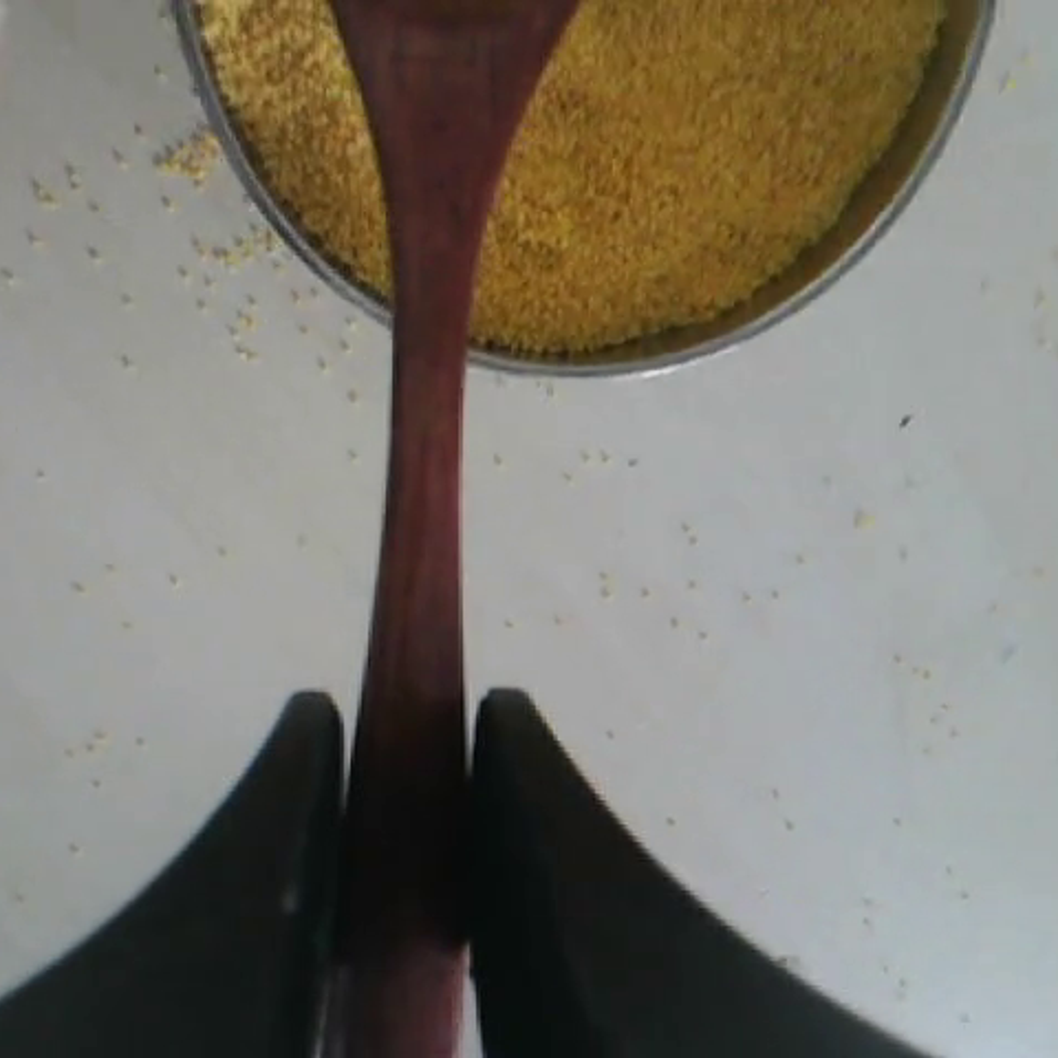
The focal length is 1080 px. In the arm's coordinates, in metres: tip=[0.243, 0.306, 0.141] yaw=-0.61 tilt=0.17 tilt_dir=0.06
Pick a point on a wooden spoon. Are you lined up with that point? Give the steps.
Wooden spoon: pixel (448, 71)
Where the gripper would land: (406, 770)
Offset right in the image ~ 0.003 m
Offset up in the image ~ 0.073 m
Image right, in the arm's axes = (cos(yaw), sin(yaw)) = (cos(-0.61), sin(-0.61)) = (0.820, -0.573)
Image up, in the arm's axes = (-sin(yaw), cos(yaw)) = (0.573, 0.820)
Move = offset right * image right + offset up * image up = 0.003 * (0.820, -0.573) + 0.073 * (0.573, 0.820) = (0.044, 0.058) m
Goal = tip + move = (0.243, 0.306) + (0.044, 0.058) = (0.287, 0.364) m
Distance to move = sqrt(0.044**2 + 0.058**2) = 0.073 m
Lined up (within 0.02 m)? 0.073 >= 0.02, so no
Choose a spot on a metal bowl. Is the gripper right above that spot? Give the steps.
Metal bowl: pixel (889, 186)
Where the gripper would land: (406, 770)
Offset right in the image ~ 0.099 m
Offset up in the image ~ 0.066 m
Image right, in the arm's axes = (cos(yaw), sin(yaw)) = (cos(-0.61), sin(-0.61)) = (0.820, -0.573)
Image up, in the arm's axes = (-sin(yaw), cos(yaw)) = (0.573, 0.820)
Move = offset right * image right + offset up * image up = 0.099 * (0.820, -0.573) + 0.066 * (0.573, 0.820) = (0.119, -0.003) m
Goal = tip + move = (0.243, 0.306) + (0.119, -0.003) = (0.362, 0.303) m
Distance to move = sqrt(0.119**2 + (-0.003)**2) = 0.119 m
Lined up (within 0.02 m)? 0.119 >= 0.02, so no
